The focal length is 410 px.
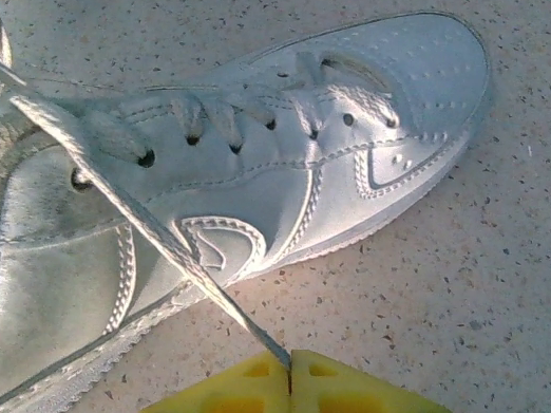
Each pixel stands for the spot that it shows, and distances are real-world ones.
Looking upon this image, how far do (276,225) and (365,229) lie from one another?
0.050 m

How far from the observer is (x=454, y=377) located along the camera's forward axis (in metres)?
0.167

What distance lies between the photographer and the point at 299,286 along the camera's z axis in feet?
0.583

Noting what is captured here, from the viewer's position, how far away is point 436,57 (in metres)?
0.158

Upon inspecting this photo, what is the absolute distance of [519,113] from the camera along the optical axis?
0.711 ft

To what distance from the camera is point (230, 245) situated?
0.377 feet

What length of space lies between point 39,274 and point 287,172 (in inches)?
2.62

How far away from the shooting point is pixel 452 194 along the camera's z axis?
197 millimetres

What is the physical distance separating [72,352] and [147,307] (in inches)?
0.77

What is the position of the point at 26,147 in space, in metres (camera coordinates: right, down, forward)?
(-0.048, -0.011, 0.080)

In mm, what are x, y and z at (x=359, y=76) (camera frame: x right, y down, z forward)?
(28, -43, 137)

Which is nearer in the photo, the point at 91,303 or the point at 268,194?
the point at 91,303

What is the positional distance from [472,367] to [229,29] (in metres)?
0.205

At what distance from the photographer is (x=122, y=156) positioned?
0.088m

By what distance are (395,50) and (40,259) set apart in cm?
13.4

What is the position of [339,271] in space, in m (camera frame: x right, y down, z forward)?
(0.028, 0.029, 0.181)

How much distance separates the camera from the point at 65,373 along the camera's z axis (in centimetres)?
10.1

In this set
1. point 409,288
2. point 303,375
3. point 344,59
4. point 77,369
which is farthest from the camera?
point 409,288

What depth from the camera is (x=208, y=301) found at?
174 millimetres

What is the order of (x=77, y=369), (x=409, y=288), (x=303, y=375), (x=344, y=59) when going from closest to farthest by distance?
(x=303, y=375) < (x=77, y=369) < (x=344, y=59) < (x=409, y=288)

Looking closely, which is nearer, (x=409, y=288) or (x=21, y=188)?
(x=21, y=188)

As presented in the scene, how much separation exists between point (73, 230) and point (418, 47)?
0.137 metres

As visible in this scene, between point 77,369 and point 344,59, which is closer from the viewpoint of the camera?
point 77,369
